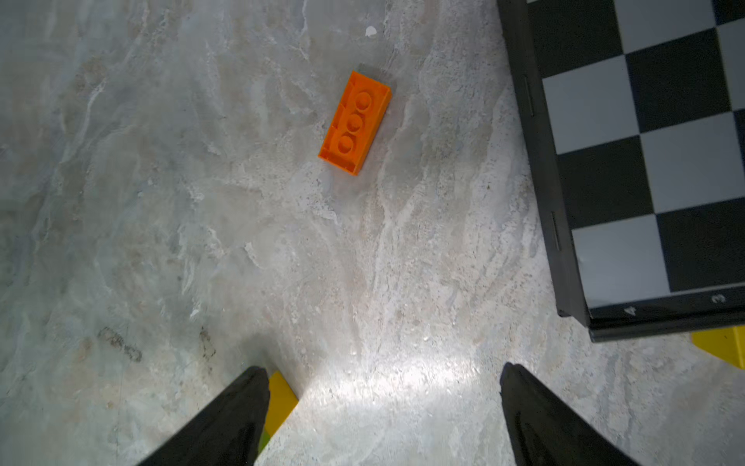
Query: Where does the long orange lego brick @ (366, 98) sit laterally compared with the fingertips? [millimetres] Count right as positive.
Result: -11
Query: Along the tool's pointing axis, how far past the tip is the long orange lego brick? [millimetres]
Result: 146
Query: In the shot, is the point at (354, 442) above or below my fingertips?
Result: below
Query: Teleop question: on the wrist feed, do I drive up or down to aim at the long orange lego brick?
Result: up
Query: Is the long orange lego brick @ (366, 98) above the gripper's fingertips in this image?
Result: yes
